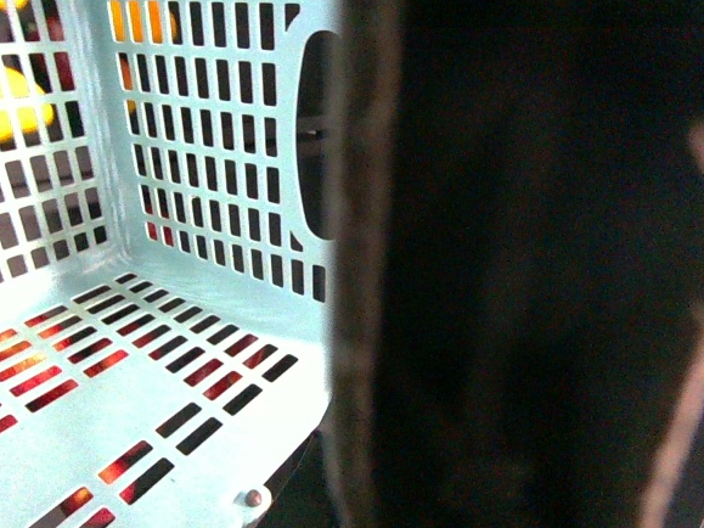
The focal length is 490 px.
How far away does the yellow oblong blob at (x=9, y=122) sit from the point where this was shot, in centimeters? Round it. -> 25
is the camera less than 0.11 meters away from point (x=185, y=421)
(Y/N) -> N
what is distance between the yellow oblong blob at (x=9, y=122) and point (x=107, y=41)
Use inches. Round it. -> 3
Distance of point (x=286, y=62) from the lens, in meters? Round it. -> 0.23
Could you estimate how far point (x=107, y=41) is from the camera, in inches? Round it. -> 10
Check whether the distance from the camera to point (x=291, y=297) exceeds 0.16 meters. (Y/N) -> Y
